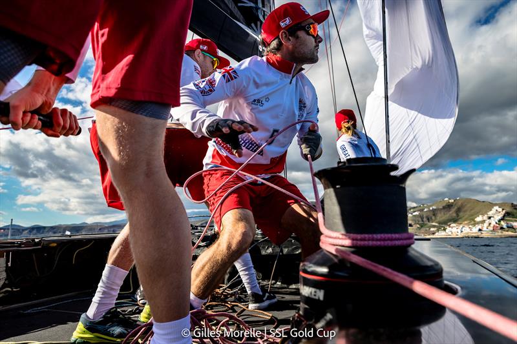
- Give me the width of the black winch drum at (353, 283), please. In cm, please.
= 28.1
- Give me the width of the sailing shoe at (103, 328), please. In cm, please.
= 9.2
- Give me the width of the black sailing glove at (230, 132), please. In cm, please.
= 8.1
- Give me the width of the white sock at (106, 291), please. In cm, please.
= 7.7
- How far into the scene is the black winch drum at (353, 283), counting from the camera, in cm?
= 86.0
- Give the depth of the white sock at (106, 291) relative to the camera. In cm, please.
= 155.7
